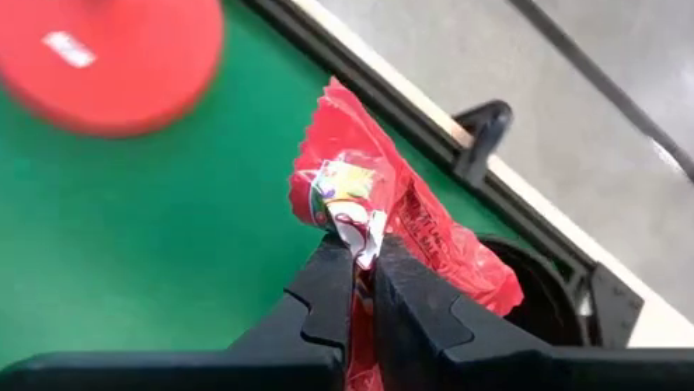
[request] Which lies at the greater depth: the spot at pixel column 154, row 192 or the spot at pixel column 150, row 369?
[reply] the spot at pixel column 154, row 192
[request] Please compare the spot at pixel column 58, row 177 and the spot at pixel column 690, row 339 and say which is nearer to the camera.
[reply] the spot at pixel column 58, row 177
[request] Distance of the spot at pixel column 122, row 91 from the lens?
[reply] about 276 mm
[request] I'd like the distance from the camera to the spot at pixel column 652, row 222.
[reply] about 1597 mm
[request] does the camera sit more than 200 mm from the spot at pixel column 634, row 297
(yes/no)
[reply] yes
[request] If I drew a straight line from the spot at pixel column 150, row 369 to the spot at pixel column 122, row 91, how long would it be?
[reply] about 283 mm
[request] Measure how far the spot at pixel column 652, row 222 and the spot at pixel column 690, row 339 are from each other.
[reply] about 1339 mm
